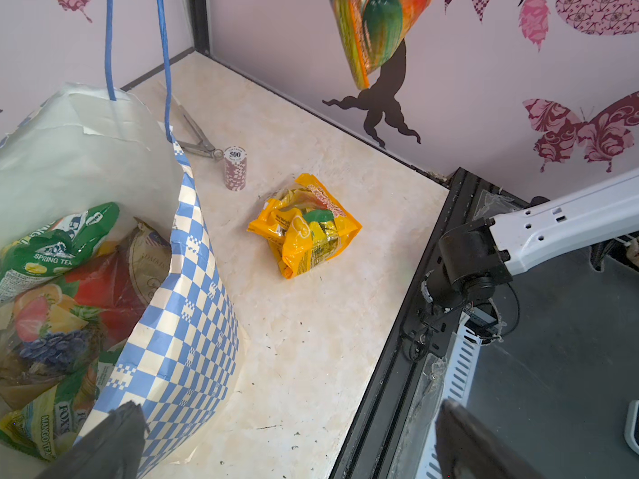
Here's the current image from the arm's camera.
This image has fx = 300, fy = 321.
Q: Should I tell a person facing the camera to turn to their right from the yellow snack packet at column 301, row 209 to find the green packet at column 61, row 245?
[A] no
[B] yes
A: B
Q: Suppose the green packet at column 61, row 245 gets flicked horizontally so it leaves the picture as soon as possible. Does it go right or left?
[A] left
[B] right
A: A
